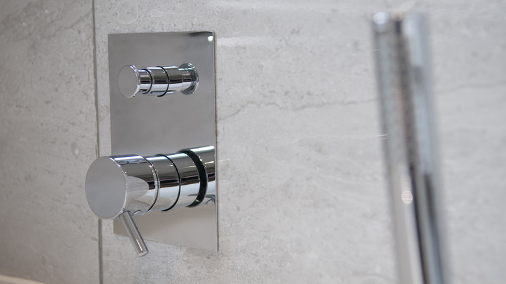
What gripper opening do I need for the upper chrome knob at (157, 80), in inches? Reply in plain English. I'd say 0.9 in.
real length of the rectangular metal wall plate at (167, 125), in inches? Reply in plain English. Looks like 6.9 in.
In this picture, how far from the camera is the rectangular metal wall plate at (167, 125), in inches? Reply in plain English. Looks like 25.5 in.
